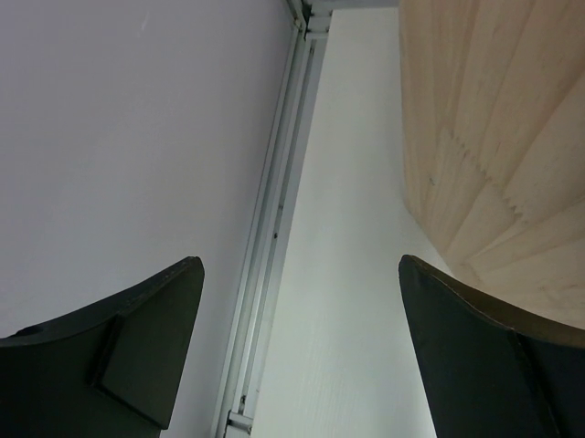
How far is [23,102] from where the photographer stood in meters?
0.23

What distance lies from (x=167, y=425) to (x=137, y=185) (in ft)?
0.88

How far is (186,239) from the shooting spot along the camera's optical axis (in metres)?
0.42

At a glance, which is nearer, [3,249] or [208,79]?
[3,249]

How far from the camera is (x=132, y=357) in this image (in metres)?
0.09

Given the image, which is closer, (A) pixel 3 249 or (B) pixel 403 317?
(A) pixel 3 249

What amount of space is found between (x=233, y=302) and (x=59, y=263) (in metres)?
0.30

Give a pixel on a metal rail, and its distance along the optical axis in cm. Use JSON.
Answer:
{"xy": [274, 228], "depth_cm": 53.0}

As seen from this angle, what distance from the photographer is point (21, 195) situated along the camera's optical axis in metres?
0.24

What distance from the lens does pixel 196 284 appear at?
14.0 cm

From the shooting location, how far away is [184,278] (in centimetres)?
12.7

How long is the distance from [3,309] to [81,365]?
23.0 centimetres

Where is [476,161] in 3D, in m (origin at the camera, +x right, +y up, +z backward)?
(0.086, 0.028, -0.169)

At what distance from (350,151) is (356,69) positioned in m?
0.13

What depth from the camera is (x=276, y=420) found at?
18.06 inches

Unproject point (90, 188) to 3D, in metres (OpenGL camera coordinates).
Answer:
(-0.168, 0.025, -0.288)

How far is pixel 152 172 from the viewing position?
35.1 centimetres

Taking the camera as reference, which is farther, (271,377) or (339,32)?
(339,32)
